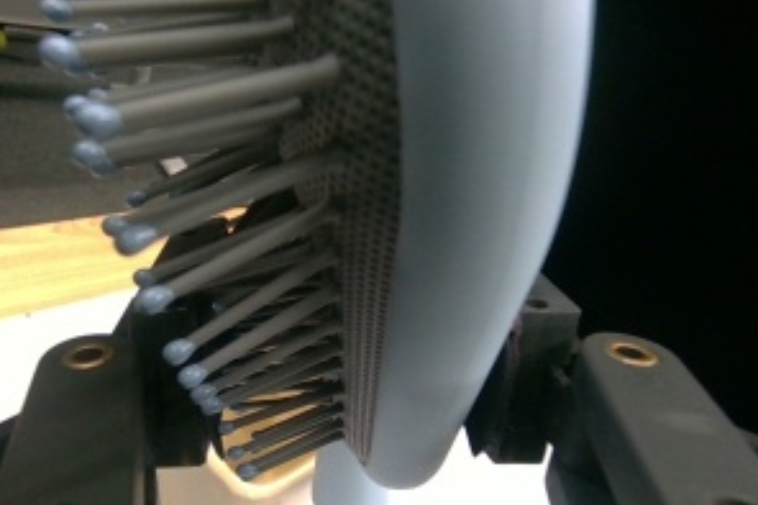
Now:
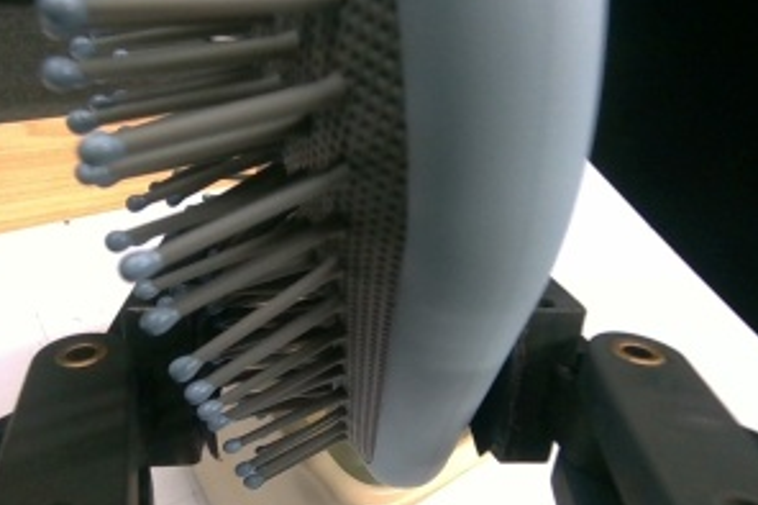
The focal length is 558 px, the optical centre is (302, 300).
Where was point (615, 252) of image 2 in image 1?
hidden
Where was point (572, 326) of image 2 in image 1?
on the gripper
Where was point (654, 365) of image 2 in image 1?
on the gripper
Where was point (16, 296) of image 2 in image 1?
out of view
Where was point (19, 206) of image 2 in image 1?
out of view
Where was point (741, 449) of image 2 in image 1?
on the gripper
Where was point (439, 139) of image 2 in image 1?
on the gripper
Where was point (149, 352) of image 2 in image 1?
on the gripper
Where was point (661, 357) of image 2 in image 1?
on the gripper
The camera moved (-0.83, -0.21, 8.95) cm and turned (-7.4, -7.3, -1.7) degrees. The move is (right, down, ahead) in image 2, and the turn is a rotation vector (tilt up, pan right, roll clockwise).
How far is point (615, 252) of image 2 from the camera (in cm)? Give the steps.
In image 1: hidden, so can't triangulate
Estimated depth: about 40.0 cm
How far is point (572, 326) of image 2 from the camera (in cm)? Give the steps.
In image 1: it moves with the camera, so can't triangulate
Estimated depth: about 8.6 cm
